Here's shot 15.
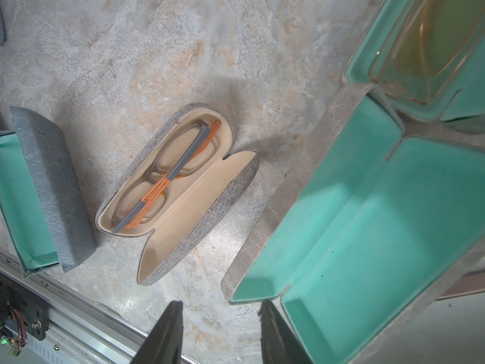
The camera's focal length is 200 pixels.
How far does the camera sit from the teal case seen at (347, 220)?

I'd estimate 175 mm.

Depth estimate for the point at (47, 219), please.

The camera is 193 mm from the point at (47, 219).

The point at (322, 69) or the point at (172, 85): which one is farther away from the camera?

The point at (172, 85), it's more distant.

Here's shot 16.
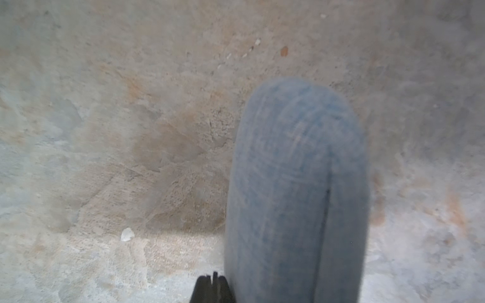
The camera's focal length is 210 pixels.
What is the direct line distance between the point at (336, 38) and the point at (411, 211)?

Best guess: 92 mm.

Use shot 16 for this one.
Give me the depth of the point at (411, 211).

The camera is 122 mm from the point at (411, 211).

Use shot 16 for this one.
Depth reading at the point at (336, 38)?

96 mm.

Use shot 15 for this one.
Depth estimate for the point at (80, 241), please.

I'd say 216 mm.

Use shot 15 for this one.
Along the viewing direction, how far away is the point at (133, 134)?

227 mm.

